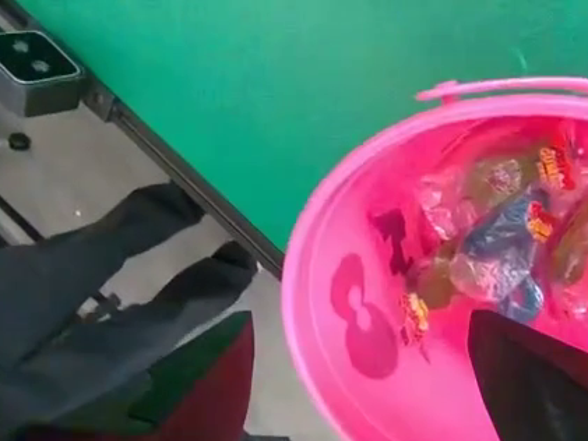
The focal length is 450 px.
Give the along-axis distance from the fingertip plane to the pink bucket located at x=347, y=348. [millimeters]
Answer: 63
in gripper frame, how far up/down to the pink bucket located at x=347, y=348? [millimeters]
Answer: 46 down
